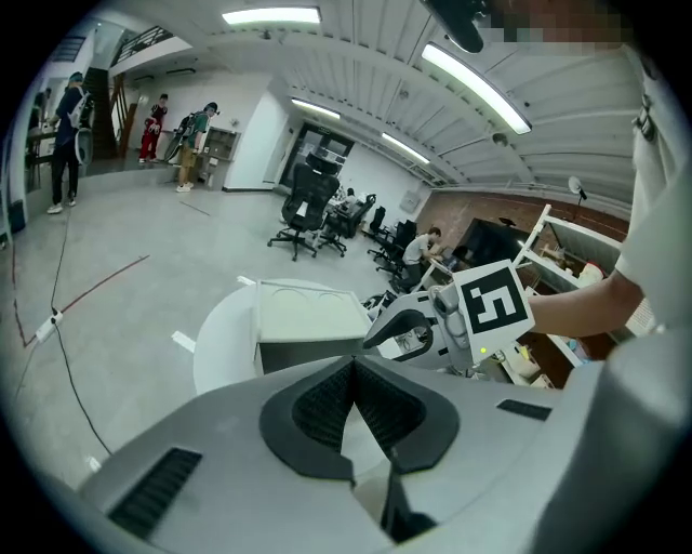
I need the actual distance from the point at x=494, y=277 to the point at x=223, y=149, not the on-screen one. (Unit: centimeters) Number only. 411.0
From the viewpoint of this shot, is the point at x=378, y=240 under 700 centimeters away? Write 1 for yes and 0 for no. 1
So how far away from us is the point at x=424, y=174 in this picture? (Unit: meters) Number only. 4.071
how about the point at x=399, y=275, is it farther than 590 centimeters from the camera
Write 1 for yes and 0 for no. 0
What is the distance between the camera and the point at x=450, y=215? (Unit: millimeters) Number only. 3401
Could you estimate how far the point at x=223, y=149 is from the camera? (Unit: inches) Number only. 86.5
